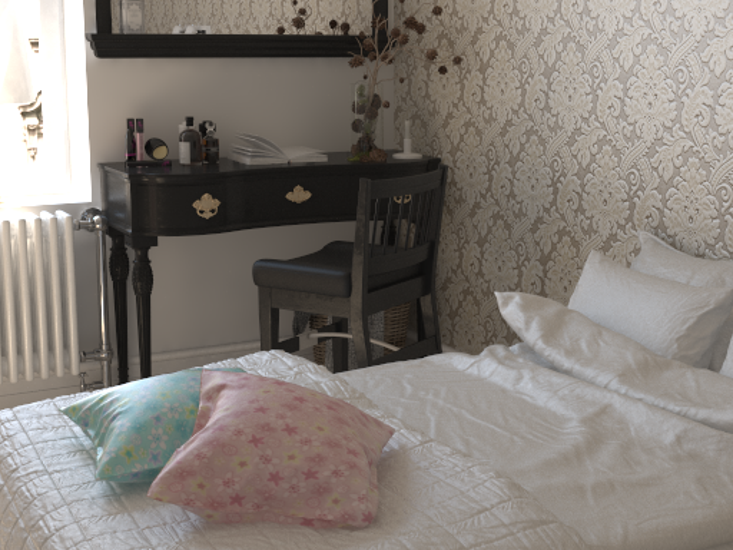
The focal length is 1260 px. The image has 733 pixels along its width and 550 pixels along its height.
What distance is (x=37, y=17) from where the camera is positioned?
170 inches

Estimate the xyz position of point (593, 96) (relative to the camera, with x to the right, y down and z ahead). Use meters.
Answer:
(0.65, -0.51, 3.59)

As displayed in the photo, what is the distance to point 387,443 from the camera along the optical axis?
2.32 metres

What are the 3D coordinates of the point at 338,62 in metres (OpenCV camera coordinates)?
(-0.10, -0.77, 4.56)

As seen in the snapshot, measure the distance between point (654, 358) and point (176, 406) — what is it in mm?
1071

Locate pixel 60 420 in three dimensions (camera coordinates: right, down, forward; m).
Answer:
(-0.60, 0.29, 2.56)

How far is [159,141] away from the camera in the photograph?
419cm

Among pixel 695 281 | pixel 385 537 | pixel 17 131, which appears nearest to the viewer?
pixel 385 537

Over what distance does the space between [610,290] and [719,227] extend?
1.14 ft

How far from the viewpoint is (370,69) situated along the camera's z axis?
462cm

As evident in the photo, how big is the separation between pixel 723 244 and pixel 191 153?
181cm

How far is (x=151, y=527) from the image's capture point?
6.62 feet

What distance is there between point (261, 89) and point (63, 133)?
2.25ft

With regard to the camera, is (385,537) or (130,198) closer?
(385,537)

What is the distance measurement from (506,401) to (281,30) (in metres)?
2.14

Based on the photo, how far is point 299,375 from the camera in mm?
2674

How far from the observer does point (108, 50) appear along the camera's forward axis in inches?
164

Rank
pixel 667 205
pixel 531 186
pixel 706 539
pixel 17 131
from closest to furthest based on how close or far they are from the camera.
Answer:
pixel 706 539
pixel 667 205
pixel 531 186
pixel 17 131

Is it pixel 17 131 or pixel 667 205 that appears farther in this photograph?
pixel 17 131

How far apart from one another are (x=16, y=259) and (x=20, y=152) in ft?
1.53

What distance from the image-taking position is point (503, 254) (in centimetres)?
411

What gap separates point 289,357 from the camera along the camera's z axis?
284 cm
